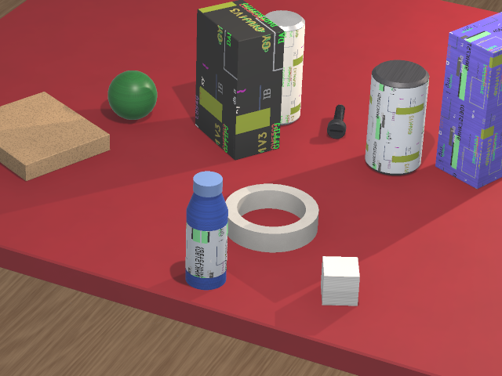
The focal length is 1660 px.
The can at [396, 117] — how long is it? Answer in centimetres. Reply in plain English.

Roughly 13 cm at its longest.

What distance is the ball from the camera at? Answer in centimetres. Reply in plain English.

199 cm, roughly.

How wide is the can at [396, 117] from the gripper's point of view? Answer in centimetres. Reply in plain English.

I'd put it at 6 cm.

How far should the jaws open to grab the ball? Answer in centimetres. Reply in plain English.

Looks like 6 cm.

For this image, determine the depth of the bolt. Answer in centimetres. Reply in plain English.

I'd estimate 199 cm.

